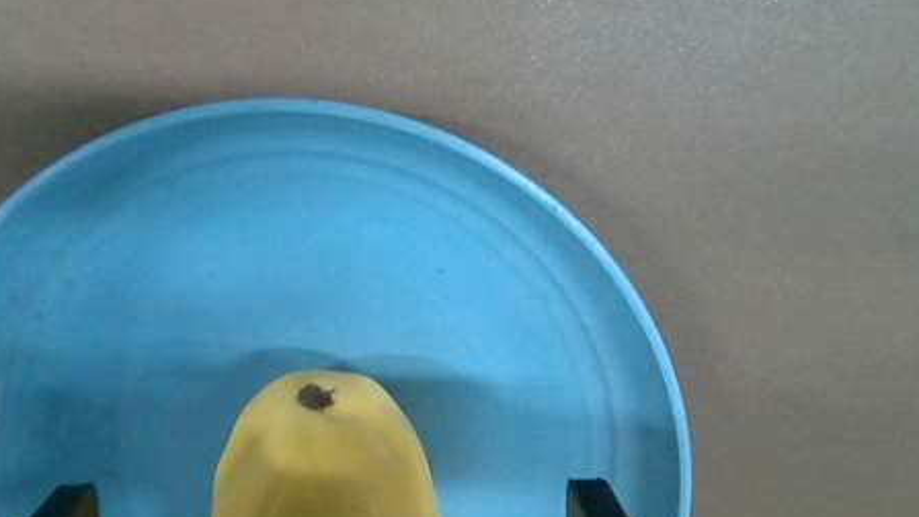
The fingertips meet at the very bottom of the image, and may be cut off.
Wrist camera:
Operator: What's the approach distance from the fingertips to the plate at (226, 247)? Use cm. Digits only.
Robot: 4.2
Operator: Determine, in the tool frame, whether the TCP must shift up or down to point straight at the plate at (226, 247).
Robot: up
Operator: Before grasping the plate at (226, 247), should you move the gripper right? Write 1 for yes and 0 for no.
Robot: 0
